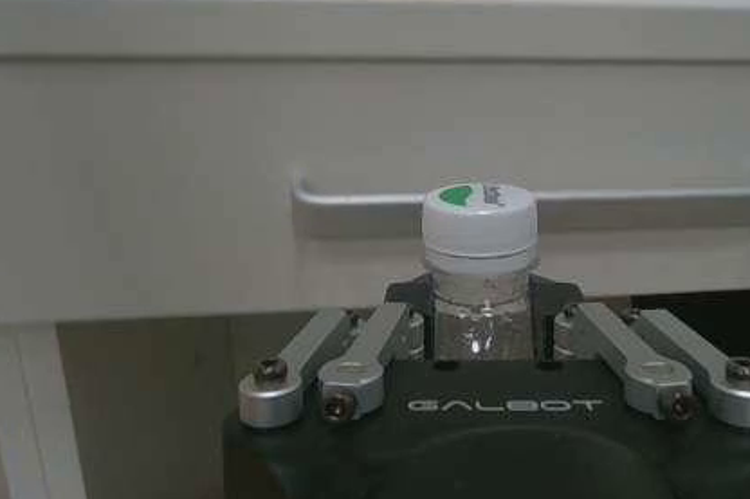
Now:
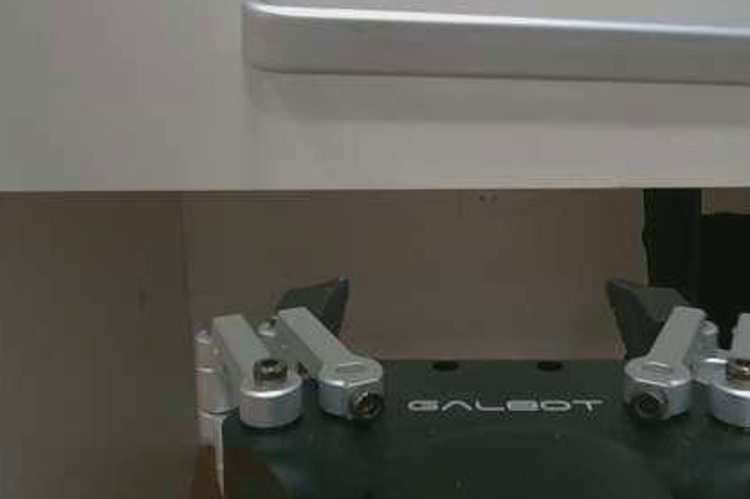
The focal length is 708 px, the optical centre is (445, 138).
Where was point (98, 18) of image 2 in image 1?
[190, 202]
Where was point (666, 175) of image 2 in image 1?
[614, 288]
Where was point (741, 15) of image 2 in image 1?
[665, 172]
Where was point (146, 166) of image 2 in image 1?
[224, 299]
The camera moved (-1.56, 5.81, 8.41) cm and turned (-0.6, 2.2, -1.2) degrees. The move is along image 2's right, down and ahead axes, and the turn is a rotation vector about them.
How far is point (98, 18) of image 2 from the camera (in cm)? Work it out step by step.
Match in image 1: (190, 202)
Lens distortion: small
With the camera's turn undone = (190, 202) rotated by (0.6, -2.2, 1.2) degrees = (158, 190)
Parallax in y = 190 − 18 = 172 px
Pixels from centre = 190 − 138 = 52 px
Depth = (focal length × move down − pixels from centre × move ahead) ÷ parallax = (708 × 5.81 − 52 × 8.41) ÷ 172 = (4113.48 − 437.32) ÷ 172 = 3676.16 ÷ 172 = 21.4 cm
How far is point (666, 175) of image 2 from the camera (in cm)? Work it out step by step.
Match in image 1: (614, 288)
Lens distortion: small
With the camera's turn undone = (614, 288) rotated by (0.6, -2.2, 1.2) degrees = (582, 282)
Parallax in y = 282 − 175 = 107 px
Pixels from centre = 282 − 138 = 144 px
Depth = (focal length × move down − pixels from centre × move ahead) ÷ parallax = (708 × 5.81 − 144 × 8.41) ÷ 107 = (4113.48 − 1211.04) ÷ 107 = 2902.44 ÷ 107 = 27.1 cm
